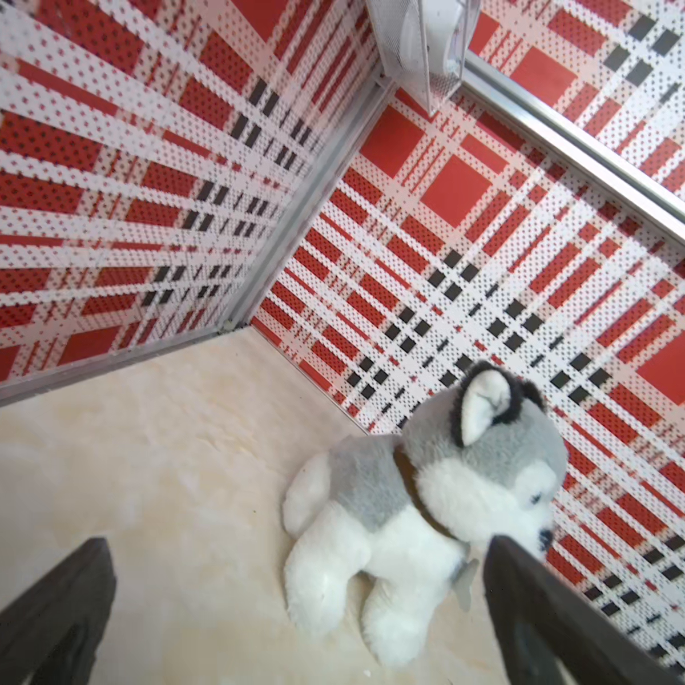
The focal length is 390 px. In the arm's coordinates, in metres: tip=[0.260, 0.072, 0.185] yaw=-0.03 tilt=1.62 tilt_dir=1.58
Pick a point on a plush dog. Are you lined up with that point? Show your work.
Plush dog: pixel (398, 507)
Where the gripper would land if it went straight down: below the image
Offset right in the image ~ 0.138 m
Offset up in the image ~ 0.145 m
Image right, in the arm's axes = (cos(yaw), sin(yaw)) = (cos(-0.03), sin(-0.03)) = (1.000, -0.030)
Image up, in the arm's axes = (-sin(yaw), cos(yaw)) = (0.030, 1.000)
Move = offset right * image right + offset up * image up = 0.138 * (1.000, -0.030) + 0.145 * (0.030, 1.000) = (0.142, 0.141) m
Target = tip + move = (0.260, 0.072) + (0.142, 0.141) = (0.402, 0.213) m
Distance to move = sqrt(0.142**2 + 0.141**2) = 0.200 m
Lined up (within 0.02 m)? 0.200 >= 0.02, so no
